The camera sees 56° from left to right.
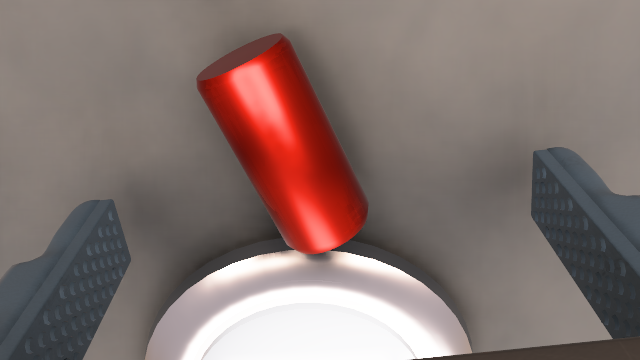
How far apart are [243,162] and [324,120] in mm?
23

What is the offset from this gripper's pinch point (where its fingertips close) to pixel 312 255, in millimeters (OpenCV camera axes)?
(-3, 15, 15)

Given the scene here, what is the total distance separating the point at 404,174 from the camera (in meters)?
0.178

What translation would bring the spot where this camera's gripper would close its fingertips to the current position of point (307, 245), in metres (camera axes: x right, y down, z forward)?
(-0.004, 0.010, -0.004)

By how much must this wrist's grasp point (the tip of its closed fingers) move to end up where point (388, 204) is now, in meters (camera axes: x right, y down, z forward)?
(0.019, 0.000, 0.019)

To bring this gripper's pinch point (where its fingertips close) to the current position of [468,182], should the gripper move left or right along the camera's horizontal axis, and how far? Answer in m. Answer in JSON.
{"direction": "right", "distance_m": 0.043}

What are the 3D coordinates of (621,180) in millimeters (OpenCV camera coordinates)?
(89, 0, 180)

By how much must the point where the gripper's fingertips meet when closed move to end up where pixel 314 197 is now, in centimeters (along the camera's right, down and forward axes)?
(-0.3, -0.3, -1.1)

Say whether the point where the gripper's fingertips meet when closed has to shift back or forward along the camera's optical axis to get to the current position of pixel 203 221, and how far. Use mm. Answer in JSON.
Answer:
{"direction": "forward", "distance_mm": 21}

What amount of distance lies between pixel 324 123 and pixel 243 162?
0.89 inches

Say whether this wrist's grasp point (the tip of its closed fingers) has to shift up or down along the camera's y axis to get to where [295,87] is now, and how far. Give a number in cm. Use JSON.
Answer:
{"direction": "up", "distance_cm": 2.9}

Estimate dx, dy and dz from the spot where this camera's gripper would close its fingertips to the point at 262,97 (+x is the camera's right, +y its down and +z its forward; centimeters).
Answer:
(-1.5, -2.7, -2.2)

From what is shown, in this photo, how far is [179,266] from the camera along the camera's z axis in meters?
0.191

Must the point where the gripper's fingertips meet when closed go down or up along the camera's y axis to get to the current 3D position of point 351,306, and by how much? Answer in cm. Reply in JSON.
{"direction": "down", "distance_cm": 3.3}

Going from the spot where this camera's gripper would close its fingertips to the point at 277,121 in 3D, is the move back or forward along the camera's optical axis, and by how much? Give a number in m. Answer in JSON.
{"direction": "back", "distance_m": 0.020}

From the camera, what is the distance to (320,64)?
0.537ft

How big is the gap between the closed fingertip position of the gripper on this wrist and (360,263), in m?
0.026

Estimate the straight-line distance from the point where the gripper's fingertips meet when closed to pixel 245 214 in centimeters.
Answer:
3.1

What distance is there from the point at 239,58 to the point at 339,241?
53 millimetres

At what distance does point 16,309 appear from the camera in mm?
118
